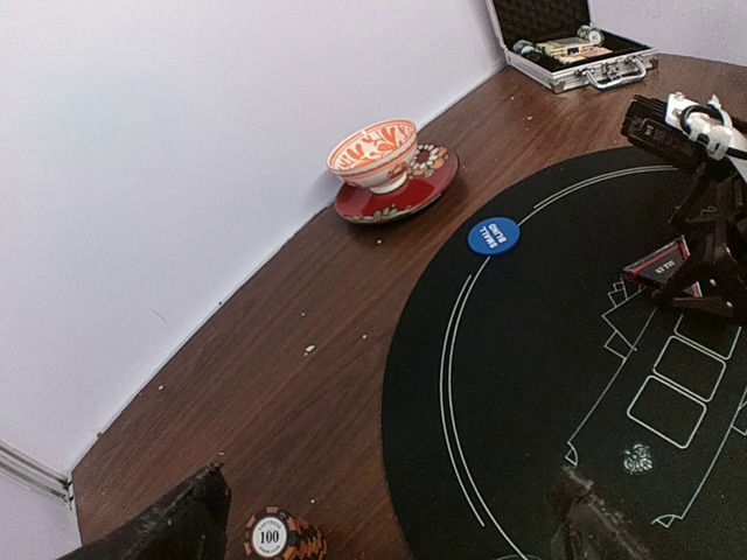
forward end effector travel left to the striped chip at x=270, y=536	2 inches
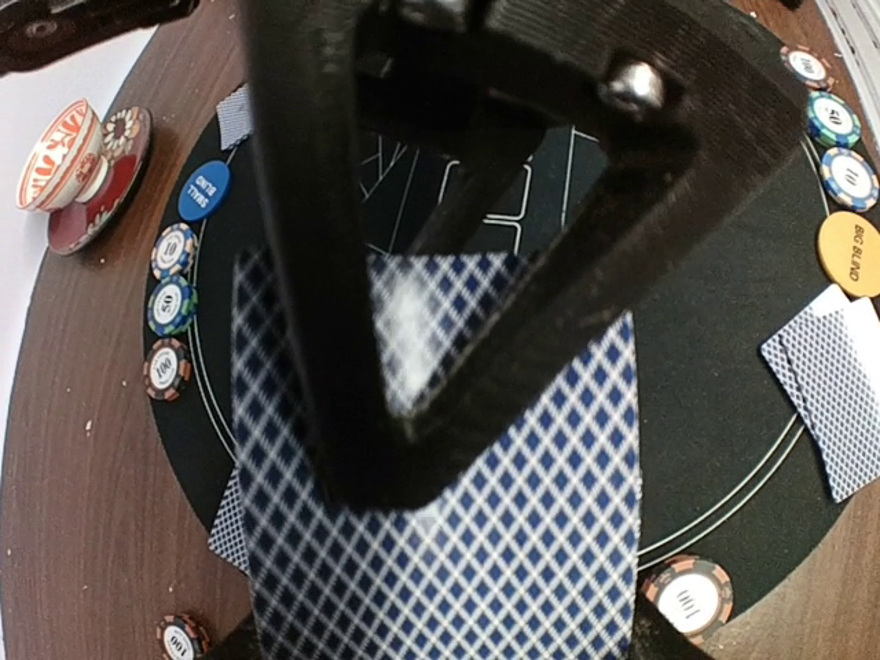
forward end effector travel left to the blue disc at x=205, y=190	9 inches
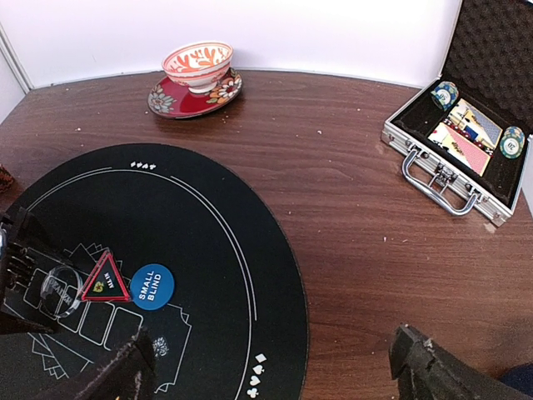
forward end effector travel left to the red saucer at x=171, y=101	15 inches
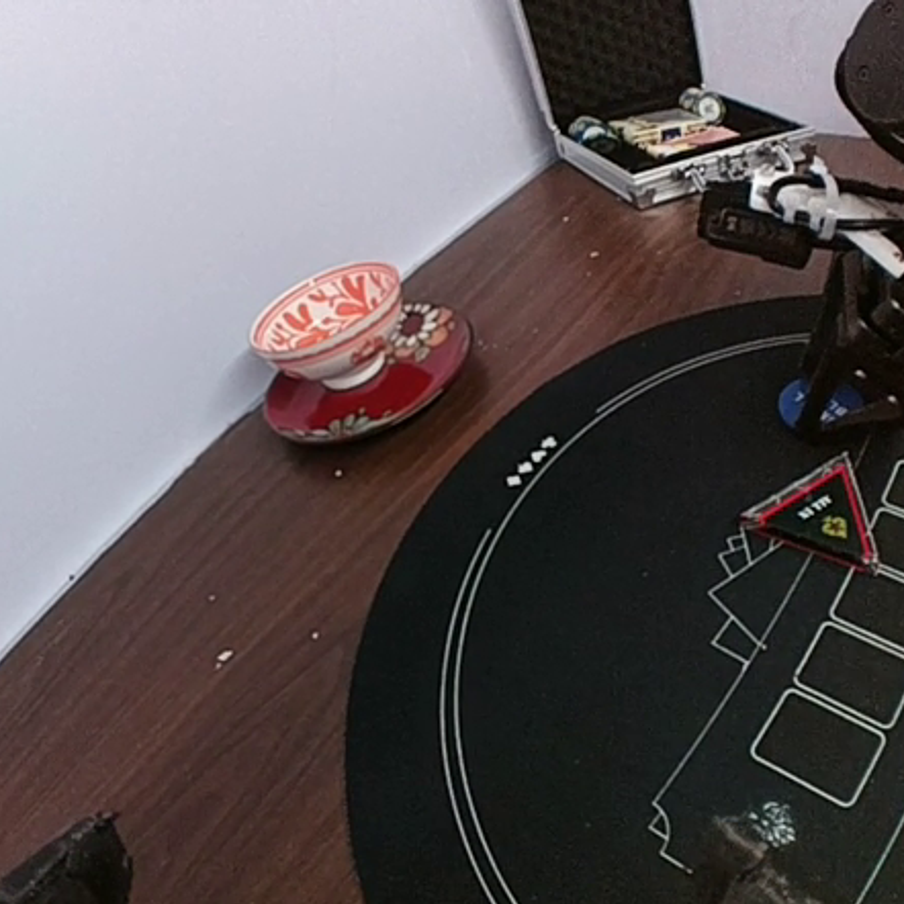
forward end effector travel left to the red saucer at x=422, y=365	16 inches
